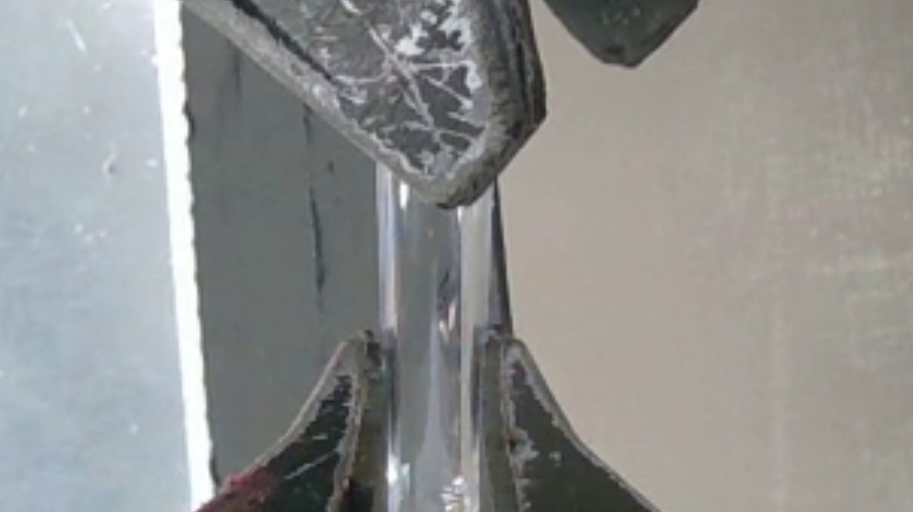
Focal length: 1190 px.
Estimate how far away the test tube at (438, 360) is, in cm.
13.5
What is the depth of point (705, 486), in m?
0.279
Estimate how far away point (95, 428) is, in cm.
40.9
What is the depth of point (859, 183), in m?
0.257
